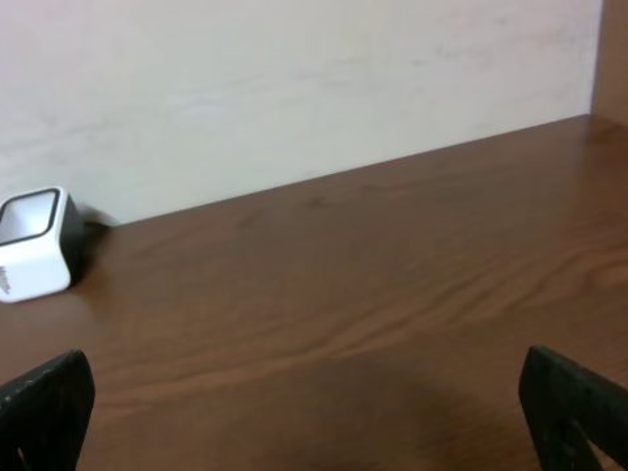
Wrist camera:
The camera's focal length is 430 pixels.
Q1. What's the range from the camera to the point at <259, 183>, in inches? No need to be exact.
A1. 24

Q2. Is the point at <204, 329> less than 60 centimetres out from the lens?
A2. Yes

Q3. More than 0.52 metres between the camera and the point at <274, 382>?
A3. No

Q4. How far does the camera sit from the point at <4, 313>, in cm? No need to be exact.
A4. 45

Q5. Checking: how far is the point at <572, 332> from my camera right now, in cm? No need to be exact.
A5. 31

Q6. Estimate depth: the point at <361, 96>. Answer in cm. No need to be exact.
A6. 57

